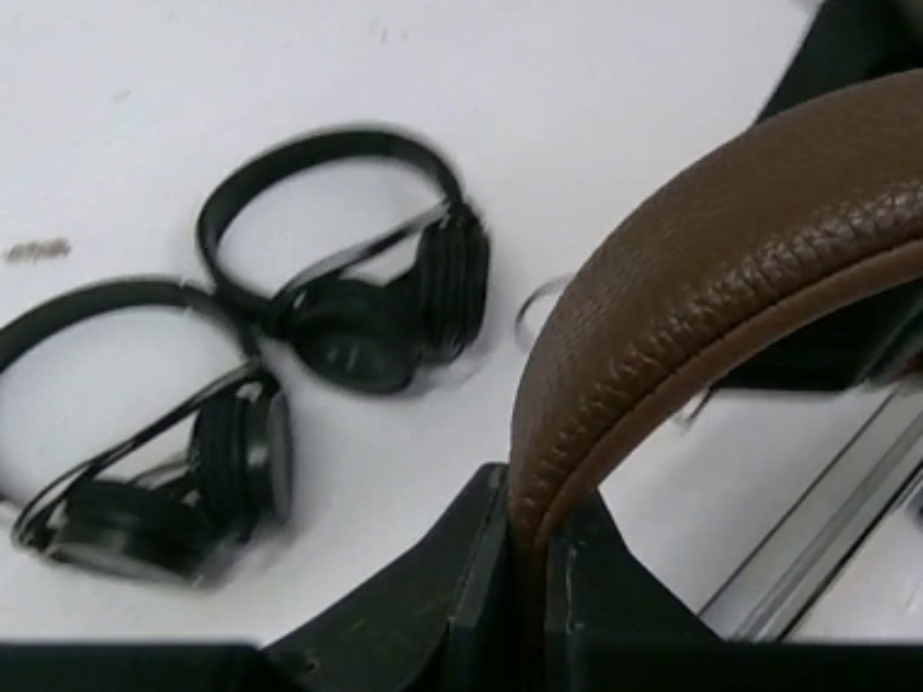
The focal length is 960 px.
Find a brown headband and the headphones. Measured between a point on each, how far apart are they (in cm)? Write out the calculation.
Brown headband: at (890, 180), depth ≈ 9.2 cm
Headphones: at (365, 336), depth ≈ 47.0 cm
Difference in the image plane ≈ 13.3 cm
Depth difference = 47.0 − 9.2 = 37.8 cm
Total distance = √(difference in the image plane² + depth difference²) = √(13.3² + 37.8²) = 40.1 cm
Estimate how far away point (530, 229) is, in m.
0.591
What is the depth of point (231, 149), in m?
0.567
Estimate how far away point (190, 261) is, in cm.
52.9
